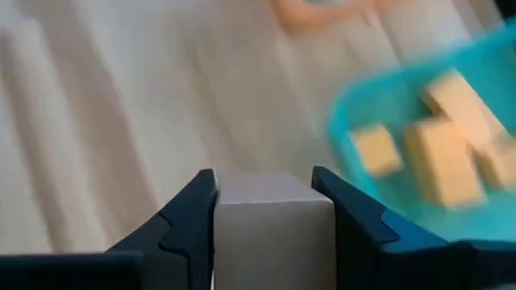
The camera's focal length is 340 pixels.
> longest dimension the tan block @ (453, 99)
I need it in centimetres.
5.9 cm
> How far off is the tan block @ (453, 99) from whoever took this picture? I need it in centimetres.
24.9 cm
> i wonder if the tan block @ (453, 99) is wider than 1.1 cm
Yep
